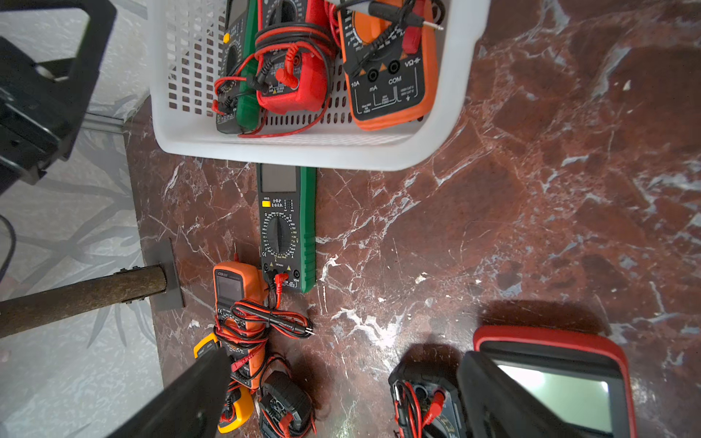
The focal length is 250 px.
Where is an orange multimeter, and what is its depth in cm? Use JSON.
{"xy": [239, 283], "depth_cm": 34.3}
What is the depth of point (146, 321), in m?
0.670
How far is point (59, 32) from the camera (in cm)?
40.4
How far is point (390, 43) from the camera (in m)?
0.200
